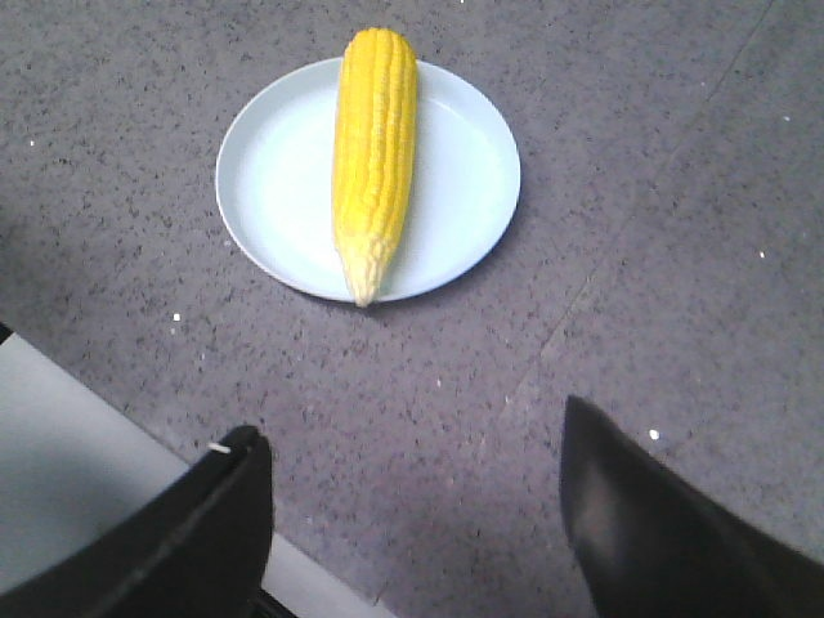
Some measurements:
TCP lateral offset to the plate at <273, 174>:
left by 9 cm
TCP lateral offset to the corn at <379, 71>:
left by 2 cm
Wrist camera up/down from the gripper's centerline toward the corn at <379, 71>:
up
